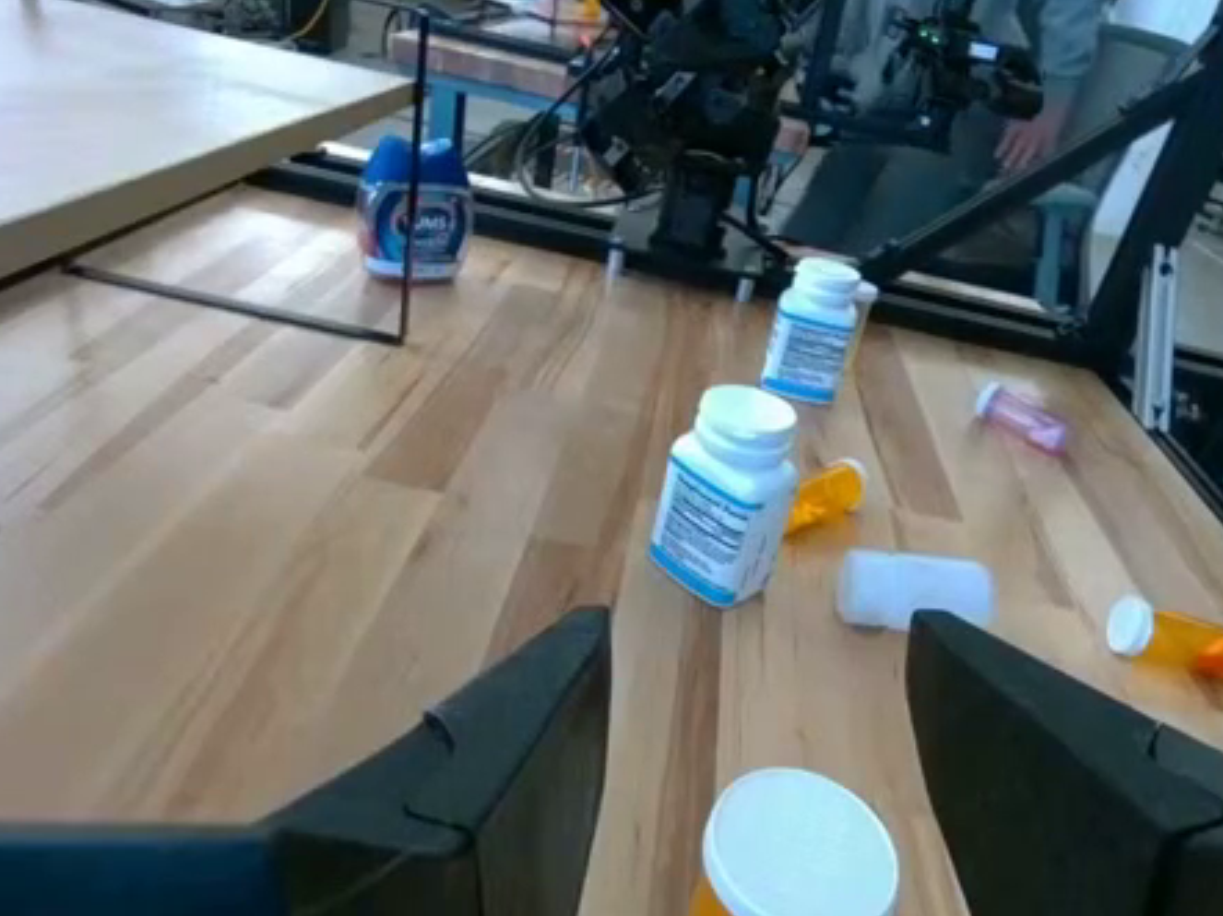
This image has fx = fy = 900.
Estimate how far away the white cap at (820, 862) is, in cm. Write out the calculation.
Actual span ≈ 4.5 cm
Opposite edges: (704, 862), (897, 862)
Span in the image = 897 − 704 = 193 px
Depth = focal length × actual span ÷ span in the image = 900 × 4.5 ÷ 193 = 21.0 cm
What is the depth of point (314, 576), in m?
0.346
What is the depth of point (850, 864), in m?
0.202
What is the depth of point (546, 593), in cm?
36.6
